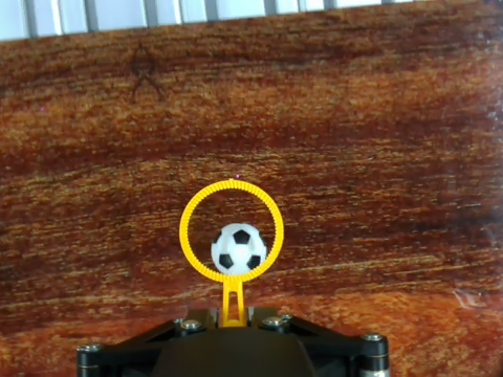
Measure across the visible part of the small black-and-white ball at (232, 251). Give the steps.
Real size ≈ 3.3 cm
Endpoints: (213, 261), (260, 237)
Size in the image = √((260 − 213)² + (261 − 237)²) = 53 px
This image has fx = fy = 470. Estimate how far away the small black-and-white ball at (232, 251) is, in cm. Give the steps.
Depth = focal length × real size / size in the image = 470 × 3.3 / 53 = 29.3 cm
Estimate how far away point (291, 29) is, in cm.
31.7
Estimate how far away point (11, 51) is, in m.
0.310
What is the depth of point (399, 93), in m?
0.322
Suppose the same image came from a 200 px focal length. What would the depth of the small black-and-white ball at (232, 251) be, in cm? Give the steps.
Depth = focal length × real size / size in the image = 200 × 3.3 / 53 = 12.5 cm
